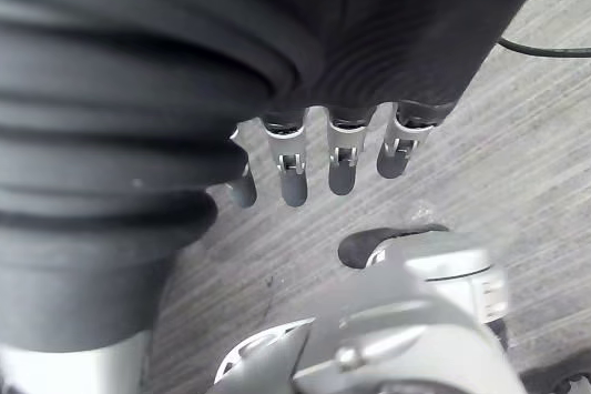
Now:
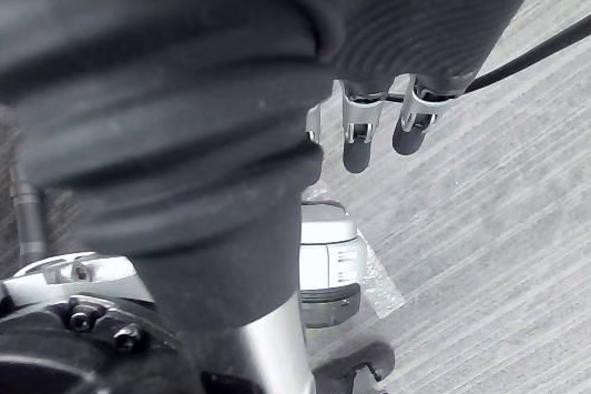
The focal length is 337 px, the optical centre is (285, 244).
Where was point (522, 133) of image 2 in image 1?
out of view
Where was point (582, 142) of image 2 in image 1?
out of view
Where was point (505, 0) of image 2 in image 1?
on the gripper
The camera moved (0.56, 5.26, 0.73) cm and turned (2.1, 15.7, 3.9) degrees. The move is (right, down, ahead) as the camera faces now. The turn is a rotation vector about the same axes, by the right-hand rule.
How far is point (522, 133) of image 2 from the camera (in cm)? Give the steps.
Match in image 1: out of view, so can't triangulate
Depth ≈ 56.1 cm
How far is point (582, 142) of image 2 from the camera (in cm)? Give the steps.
Match in image 1: out of view, so can't triangulate
Depth ≈ 55.3 cm
